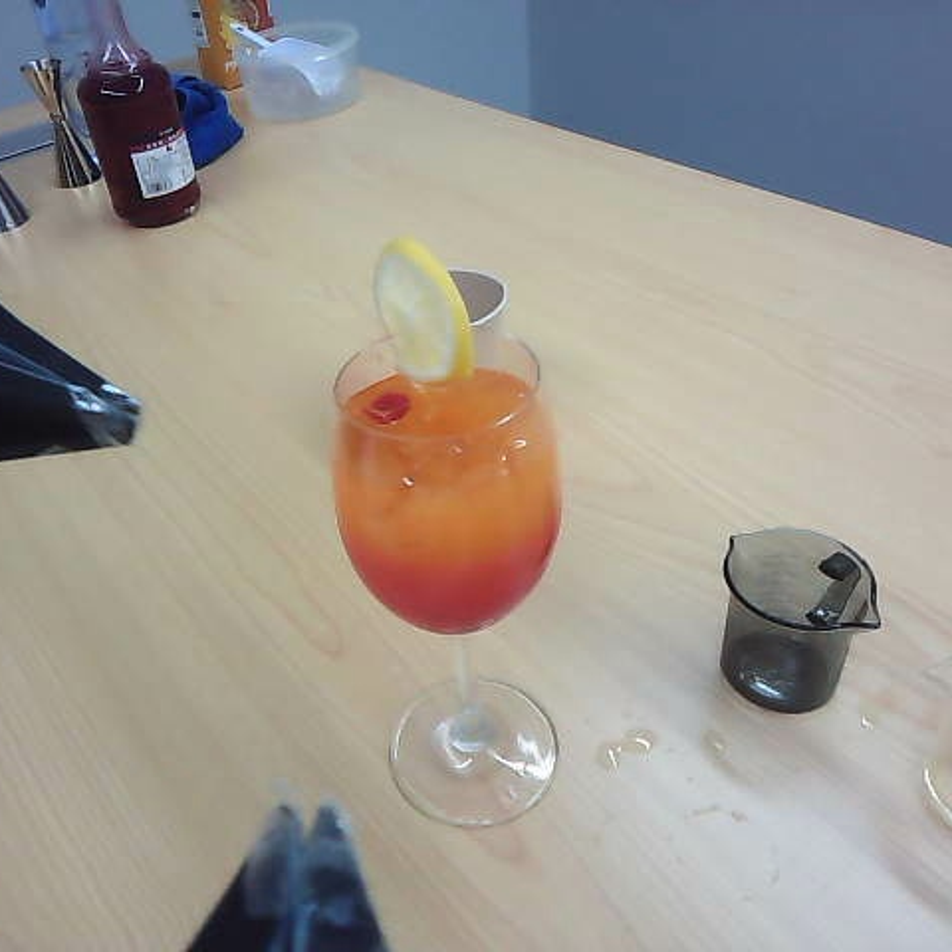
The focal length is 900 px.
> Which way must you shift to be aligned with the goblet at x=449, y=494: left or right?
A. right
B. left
A.
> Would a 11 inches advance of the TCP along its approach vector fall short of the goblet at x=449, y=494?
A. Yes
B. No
B.
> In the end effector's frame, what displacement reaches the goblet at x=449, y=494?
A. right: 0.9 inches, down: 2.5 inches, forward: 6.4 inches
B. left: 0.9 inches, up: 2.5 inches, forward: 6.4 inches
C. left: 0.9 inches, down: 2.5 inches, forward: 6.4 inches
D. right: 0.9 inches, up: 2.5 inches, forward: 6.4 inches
A.
